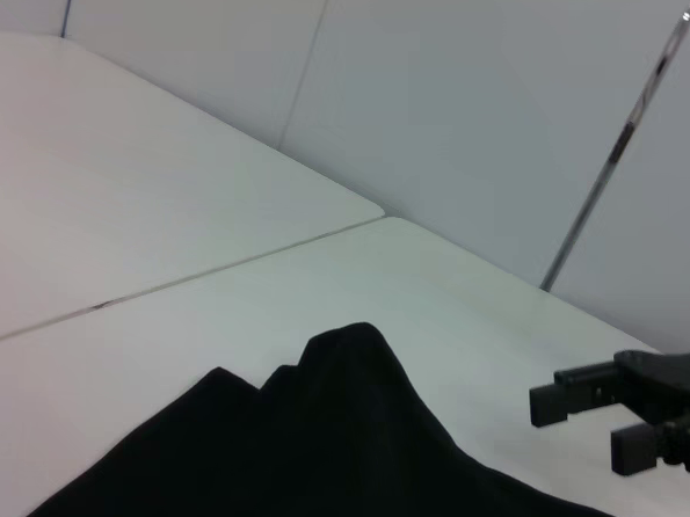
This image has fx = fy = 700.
Between the surface at 370,215 and the surface at 480,448, the distance is 41.4 cm.
From the viewpoint of this photo, the surface at 375,37 is 85.6 cm away.
The distance between the lens and the surface at 665,155 is 74.5 cm.
From the lens, the surface at 340,247 is about 70.7 cm away.
The distance separating the surface at 340,247 and the surface at 500,508 is roughly 35.6 cm.
The surface at 393,449 appears at a camera distance of 40.9 cm.
